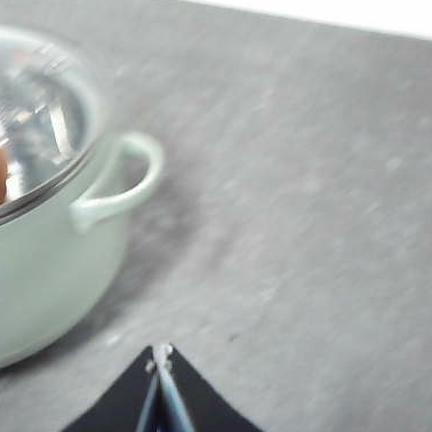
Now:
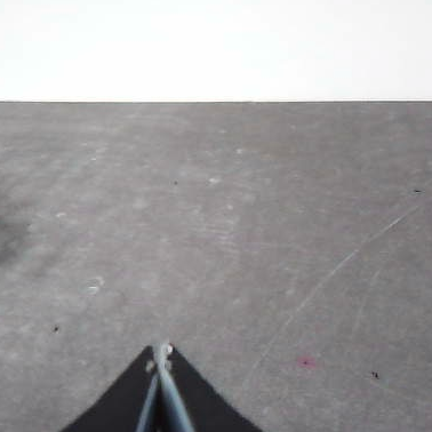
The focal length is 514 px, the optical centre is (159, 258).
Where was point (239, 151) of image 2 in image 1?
[424, 122]
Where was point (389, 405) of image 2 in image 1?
out of view
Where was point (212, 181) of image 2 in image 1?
[391, 164]
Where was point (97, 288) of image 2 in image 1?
[270, 294]
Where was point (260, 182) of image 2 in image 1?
out of view
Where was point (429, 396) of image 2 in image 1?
out of view
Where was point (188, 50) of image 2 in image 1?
out of view
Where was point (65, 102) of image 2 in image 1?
[225, 5]
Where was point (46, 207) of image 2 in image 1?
[214, 172]
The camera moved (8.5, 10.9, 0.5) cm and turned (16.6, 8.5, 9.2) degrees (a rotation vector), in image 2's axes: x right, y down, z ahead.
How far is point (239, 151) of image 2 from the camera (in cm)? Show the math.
Match in image 1: (424, 122)
Lens distortion: small
With the camera's turn undone = (424, 122) rotated by (-16.6, -8.5, -9.2) degrees = (314, 246)
Parallax in y = 246 - 151 = 95 px
Pixels from centre = 246 - 258 = -12 px
Depth = (focal length * move down - pixels from centre * move ahead) / parallax = (514 * 10.9 - (-12) * 0.5) / 95 = (5602.6 - (-6)) / 95 = 5608.6 / 95 = 59.0 cm
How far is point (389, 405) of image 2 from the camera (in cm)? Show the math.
Match in image 1: out of view, so can't triangulate
Depth by eye ~ 26.7 cm
